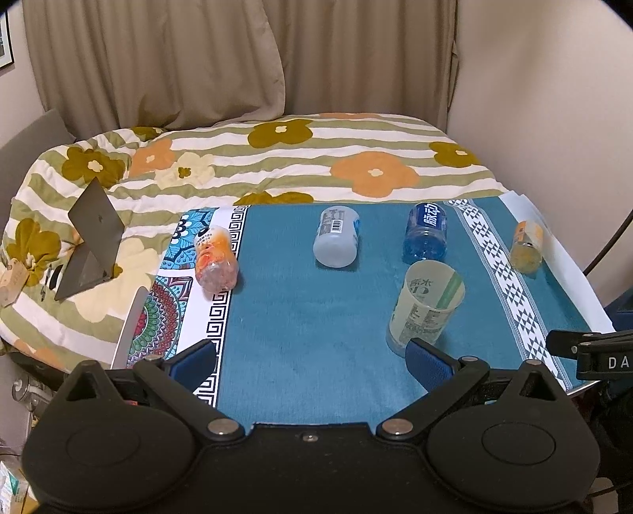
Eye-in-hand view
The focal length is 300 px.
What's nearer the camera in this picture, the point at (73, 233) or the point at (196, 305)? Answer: The point at (196, 305).
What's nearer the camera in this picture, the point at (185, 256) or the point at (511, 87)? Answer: The point at (185, 256).
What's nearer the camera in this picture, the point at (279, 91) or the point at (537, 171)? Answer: The point at (537, 171).
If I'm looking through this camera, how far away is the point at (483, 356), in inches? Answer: 12.5 inches.
